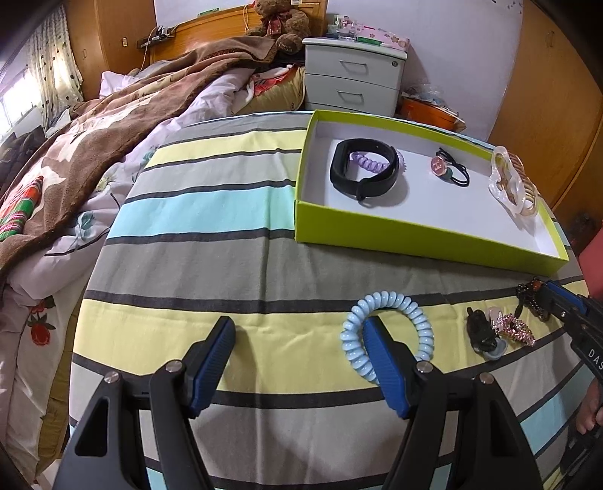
Give me the depth of the white nightstand located at column 354, row 75.
26.2 inches
Which of the lime-green tray located at column 411, row 236 and the orange bin located at column 430, row 111 is at the front, depth-wise?
the lime-green tray
Compare the surface at column 481, row 154 with the surface at column 375, row 193: which one is closer to the camera?
the surface at column 375, row 193
What depth does the camera see the surface at column 160, row 151 at?
8.9 inches
Can you estimate how far the orange bin located at column 430, row 111 is from the white nightstand located at column 354, row 75?
17.6 inches
